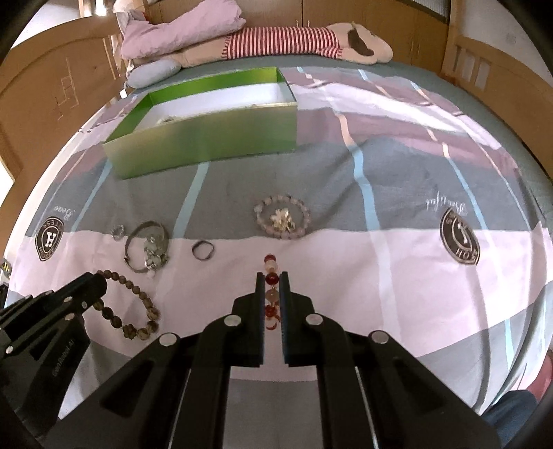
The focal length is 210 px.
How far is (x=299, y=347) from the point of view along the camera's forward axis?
64 mm

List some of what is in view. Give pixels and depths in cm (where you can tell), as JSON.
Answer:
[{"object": "striped plush toy", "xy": [277, 41], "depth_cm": 68.0}, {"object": "gold charm", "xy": [282, 216], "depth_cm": 21.0}, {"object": "red-and-pale bead bracelet", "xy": [270, 263]}]

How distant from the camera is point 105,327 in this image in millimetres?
144

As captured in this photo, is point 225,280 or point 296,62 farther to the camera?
point 296,62

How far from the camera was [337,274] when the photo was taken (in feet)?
0.575

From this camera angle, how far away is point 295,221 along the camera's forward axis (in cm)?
20.9

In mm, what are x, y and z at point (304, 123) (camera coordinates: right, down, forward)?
(51, -166, 318)

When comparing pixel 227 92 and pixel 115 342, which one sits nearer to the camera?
pixel 115 342

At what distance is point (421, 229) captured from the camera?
0.195m

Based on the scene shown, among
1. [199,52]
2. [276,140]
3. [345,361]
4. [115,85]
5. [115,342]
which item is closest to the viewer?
[345,361]

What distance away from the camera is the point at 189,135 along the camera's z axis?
23.2 cm

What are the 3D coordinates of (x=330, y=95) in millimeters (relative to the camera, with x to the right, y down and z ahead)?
(127, -285, 396)

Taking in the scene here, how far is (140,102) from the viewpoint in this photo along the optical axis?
0.977ft

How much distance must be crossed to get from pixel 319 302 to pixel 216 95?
15.91 inches

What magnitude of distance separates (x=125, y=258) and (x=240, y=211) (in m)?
0.140

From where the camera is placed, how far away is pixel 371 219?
0.206 metres

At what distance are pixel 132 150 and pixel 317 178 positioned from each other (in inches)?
9.76

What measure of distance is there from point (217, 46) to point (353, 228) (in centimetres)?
95.5
